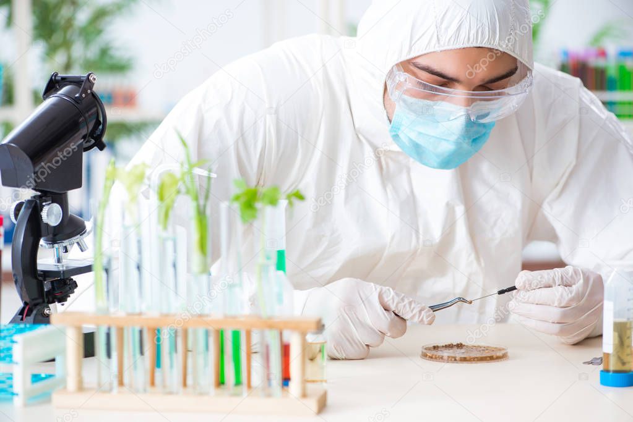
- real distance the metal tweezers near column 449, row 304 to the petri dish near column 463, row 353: 55 mm
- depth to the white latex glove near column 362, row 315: 1077 mm
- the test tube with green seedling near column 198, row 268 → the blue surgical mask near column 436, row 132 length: 413 mm
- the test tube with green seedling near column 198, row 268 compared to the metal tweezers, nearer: The test tube with green seedling
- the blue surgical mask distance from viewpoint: 1222 mm
